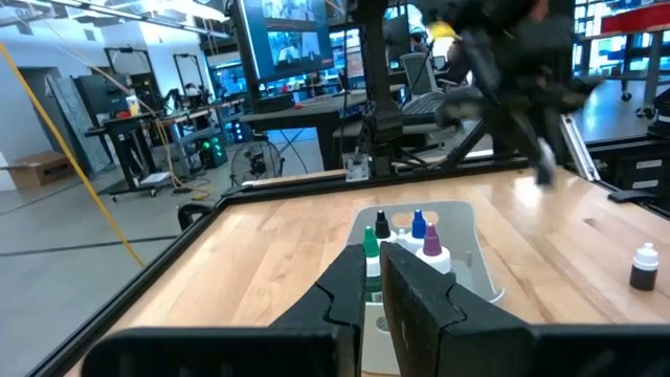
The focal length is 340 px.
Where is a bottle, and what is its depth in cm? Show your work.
Position in the image: (645, 261)
Opposite edges: (641, 289), (648, 243)
Apparent size = √((648 − 641)² + (289 − 243)²) = 47 px
Physical size ≈ 4.8 cm
Depth = focal length × physical size / apparent size = 340 × 4.8 / 47 = 34.7 cm
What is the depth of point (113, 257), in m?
2.616
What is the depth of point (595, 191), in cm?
57.2
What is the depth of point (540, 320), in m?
0.331
